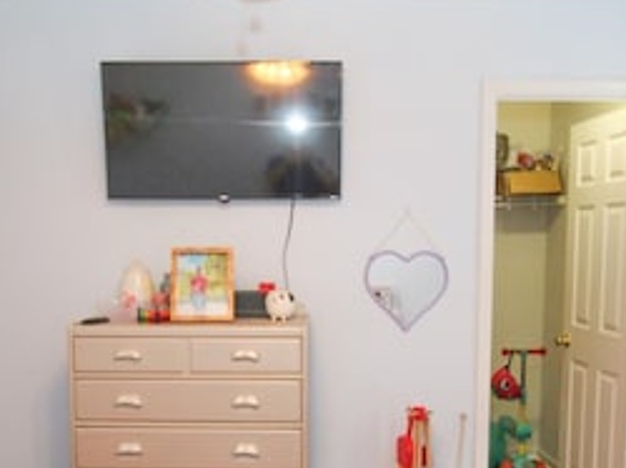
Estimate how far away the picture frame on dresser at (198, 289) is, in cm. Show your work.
Edges: (202, 246), (202, 322)
Actual span ≈ 30.2 cm
Apparent span = 322 - 246 = 76 px
Focal length ≈ 710 px
Depth = focal length · actual span / apparent span = 710 · 30.2 / 76 = 282.1 cm
